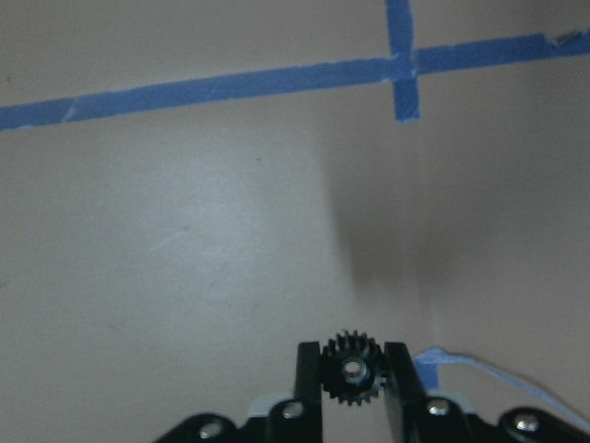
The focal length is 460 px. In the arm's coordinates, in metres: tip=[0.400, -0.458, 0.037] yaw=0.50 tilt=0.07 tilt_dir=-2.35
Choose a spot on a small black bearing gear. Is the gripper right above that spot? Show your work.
Small black bearing gear: pixel (352, 373)
Going straight down, the gripper lands at: (351, 321)
Error right in the image ≈ 0.000 m
Error up in the image ≈ 0.007 m (measured in the arm's xy plane; from this camera angle, the point appears below the landing spot)
Image right, in the arm's axes = (cos(yaw), sin(yaw)) = (cos(0.50), sin(0.50)) = (0.878, 0.479)
Image up, in the arm's axes = (-sin(yaw), cos(yaw)) = (-0.479, 0.878)
Move = error right × image right + error up × image up = 0.000 × (0.878, 0.479) + 0.007 × (-0.479, 0.878) = (-0.003, 0.006) m
Goal = tip + move = (0.400, -0.458) + (-0.003, 0.006) = (0.397, -0.452) m
Length of the move = √((-0.003)² + 0.006²) = 0.007 m
Lined up (within 0.02 m)? 0.007 < 0.02, so yes
